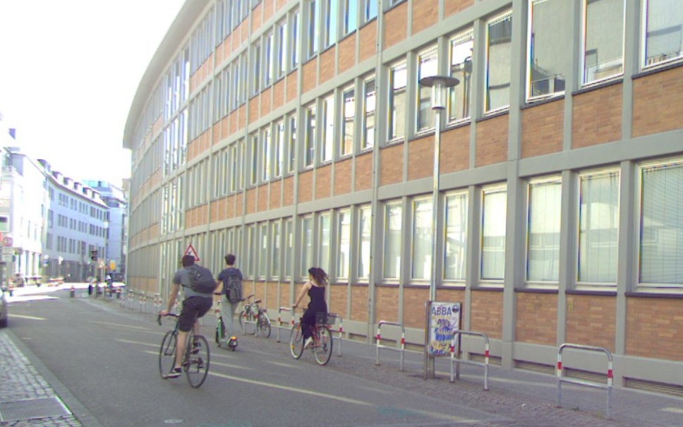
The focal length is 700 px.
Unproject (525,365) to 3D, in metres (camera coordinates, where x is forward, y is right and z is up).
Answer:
(12.07, 3.28, -2.61)

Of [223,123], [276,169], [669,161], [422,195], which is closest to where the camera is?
[669,161]

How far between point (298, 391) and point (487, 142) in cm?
672

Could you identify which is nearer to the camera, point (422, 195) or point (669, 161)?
point (669, 161)

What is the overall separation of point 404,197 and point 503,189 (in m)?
3.25

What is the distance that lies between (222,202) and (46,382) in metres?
19.6

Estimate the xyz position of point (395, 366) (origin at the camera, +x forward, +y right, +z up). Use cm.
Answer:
(1249, 98, -267)

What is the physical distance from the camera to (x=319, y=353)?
12.7 meters

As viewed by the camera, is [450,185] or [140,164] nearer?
[450,185]

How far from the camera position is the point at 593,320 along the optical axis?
1078 cm

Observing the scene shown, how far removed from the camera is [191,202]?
1356 inches

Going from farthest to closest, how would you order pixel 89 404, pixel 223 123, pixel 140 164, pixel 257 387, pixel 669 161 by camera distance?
1. pixel 140 164
2. pixel 223 123
3. pixel 669 161
4. pixel 257 387
5. pixel 89 404

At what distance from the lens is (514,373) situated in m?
11.6

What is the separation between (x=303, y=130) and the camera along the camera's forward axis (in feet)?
71.8

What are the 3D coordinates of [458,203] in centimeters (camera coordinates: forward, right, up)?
(1450, 245, 20)

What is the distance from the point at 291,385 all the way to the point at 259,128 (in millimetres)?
17041

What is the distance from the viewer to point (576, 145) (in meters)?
11.4

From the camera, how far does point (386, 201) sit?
55.9 ft

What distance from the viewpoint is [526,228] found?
1251cm

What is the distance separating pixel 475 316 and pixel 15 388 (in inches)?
312

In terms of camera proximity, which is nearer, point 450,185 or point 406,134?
point 450,185

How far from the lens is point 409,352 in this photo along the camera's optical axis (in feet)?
48.2

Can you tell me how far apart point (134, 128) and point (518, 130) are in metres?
52.3
